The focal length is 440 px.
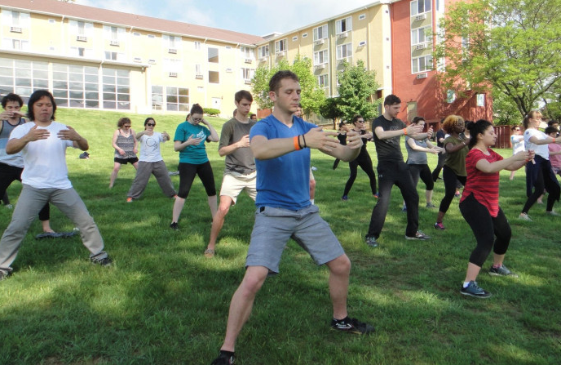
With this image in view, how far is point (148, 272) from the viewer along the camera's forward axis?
210 inches

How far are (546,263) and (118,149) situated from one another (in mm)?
10374

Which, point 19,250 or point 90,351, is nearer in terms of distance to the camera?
point 90,351

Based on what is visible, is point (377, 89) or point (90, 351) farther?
point (377, 89)

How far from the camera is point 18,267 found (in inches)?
217

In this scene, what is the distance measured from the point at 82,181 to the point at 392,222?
31.4ft

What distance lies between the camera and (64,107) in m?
40.9

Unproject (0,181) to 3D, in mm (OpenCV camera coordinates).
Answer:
(-4172, -15, 6728)

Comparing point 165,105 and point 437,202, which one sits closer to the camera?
point 437,202

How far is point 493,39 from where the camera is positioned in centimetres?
3849

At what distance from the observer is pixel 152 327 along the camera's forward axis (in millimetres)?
3907

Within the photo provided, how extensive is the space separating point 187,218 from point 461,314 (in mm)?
5549

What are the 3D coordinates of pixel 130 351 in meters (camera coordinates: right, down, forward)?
(-1.18, 1.34, 3.57)

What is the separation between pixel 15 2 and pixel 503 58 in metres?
47.8

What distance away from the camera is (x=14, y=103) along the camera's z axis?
21.0 feet

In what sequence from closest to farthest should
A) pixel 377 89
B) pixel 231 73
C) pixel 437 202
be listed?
pixel 437 202
pixel 377 89
pixel 231 73

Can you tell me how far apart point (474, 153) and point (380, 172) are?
2.19 m

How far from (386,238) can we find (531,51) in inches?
1508

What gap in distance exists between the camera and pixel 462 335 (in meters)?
3.81

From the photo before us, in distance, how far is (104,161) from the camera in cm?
1900

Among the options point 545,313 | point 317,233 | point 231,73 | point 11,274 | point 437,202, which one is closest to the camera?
point 317,233

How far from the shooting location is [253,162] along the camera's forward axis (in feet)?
20.6

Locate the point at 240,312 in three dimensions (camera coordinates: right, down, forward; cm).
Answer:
(-29, 94, 324)
